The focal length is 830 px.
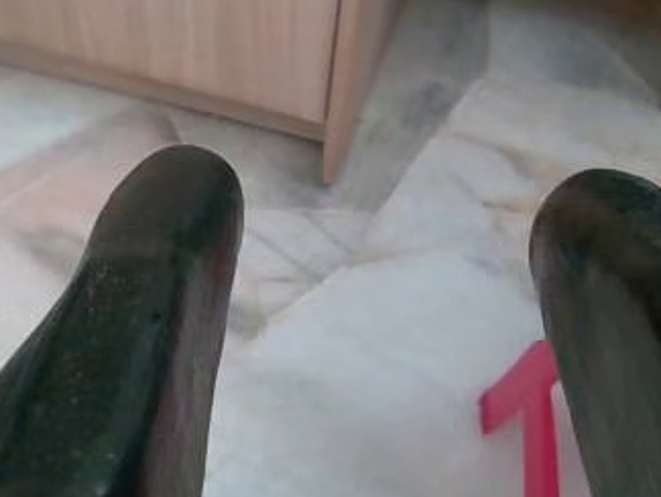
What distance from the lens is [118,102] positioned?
3.072ft

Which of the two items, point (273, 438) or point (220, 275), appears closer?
point (220, 275)

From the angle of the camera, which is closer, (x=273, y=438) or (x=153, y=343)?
(x=153, y=343)

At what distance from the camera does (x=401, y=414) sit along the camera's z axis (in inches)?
29.46

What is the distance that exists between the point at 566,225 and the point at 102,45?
791 millimetres

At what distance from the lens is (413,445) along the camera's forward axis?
2.403ft

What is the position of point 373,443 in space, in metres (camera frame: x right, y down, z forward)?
(0.036, 0.165, 0.729)

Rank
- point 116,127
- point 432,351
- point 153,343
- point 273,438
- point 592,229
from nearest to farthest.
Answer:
1. point 153,343
2. point 592,229
3. point 273,438
4. point 432,351
5. point 116,127

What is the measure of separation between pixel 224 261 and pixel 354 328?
2.316 ft

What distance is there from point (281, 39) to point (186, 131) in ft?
0.715

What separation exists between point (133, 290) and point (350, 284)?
757 millimetres

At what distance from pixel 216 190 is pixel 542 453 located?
0.553 metres

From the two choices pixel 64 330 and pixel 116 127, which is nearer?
pixel 64 330

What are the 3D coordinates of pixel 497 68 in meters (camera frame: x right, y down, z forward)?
(0.211, -0.230, 1.037)

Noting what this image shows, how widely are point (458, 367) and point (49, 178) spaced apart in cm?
46.1

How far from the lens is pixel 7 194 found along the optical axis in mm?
850

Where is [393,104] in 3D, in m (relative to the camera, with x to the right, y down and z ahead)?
(0.075, -0.173, 0.980)

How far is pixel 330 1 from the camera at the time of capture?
0.696 metres

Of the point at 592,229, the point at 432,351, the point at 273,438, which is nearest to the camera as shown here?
the point at 592,229

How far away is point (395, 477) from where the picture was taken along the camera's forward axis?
2.342ft

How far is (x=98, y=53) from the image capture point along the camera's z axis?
827 mm

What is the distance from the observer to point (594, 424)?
9.4 cm

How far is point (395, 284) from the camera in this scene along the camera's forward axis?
0.830 meters
